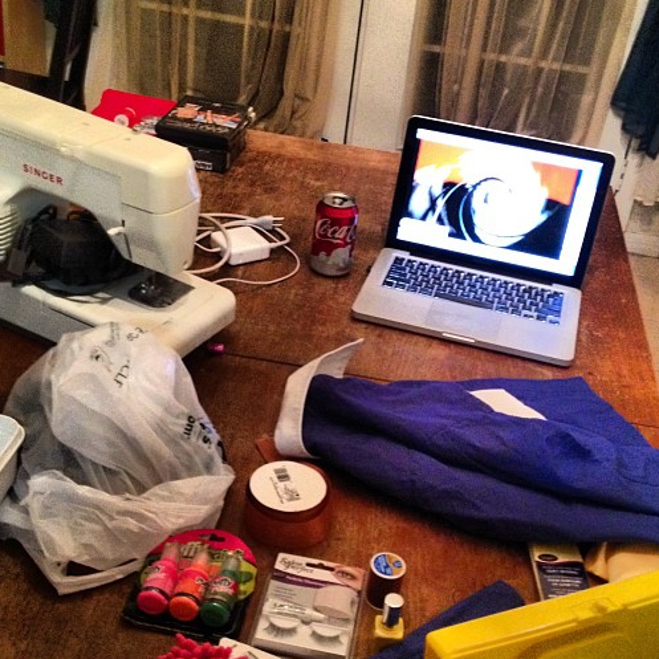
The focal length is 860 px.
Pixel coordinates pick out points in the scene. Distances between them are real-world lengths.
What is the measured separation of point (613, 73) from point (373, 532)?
246 centimetres

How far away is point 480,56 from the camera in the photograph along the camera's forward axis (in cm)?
301

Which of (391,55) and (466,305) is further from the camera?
(391,55)

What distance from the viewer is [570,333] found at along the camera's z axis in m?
1.41

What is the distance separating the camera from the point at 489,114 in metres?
3.12

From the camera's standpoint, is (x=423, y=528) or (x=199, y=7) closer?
(x=423, y=528)

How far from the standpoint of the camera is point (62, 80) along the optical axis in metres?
2.30

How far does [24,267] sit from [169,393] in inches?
15.0

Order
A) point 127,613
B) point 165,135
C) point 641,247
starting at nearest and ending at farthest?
point 127,613 → point 165,135 → point 641,247

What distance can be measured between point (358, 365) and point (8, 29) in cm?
252

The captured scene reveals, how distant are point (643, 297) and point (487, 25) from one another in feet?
3.82

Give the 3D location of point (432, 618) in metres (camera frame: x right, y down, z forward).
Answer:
(0.11, 0.30, 0.90)

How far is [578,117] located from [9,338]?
2383mm

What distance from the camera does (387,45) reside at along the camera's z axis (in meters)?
3.14

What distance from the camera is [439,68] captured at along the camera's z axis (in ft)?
10.1

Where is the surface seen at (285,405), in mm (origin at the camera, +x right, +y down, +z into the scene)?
(-57, 98, 1110)

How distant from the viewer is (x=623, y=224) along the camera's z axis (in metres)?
3.43

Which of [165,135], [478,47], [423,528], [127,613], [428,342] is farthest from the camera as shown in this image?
[478,47]

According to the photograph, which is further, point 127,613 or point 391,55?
point 391,55

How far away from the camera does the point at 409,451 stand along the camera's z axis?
106cm

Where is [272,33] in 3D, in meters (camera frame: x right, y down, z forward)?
(-0.20, -1.05, 3.07)

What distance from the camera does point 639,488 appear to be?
1.00m

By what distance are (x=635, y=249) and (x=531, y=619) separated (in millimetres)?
3177
